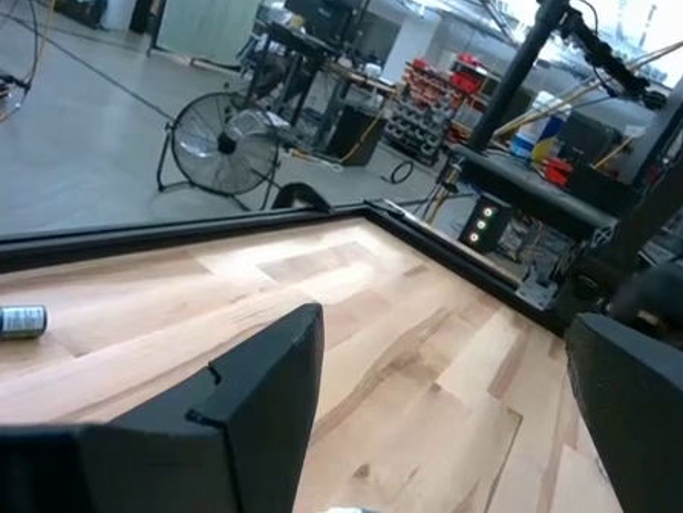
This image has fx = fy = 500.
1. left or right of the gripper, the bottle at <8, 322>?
Left.
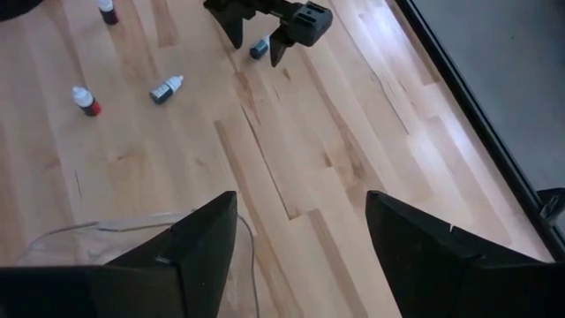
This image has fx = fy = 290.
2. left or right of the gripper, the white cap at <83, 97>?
Left.
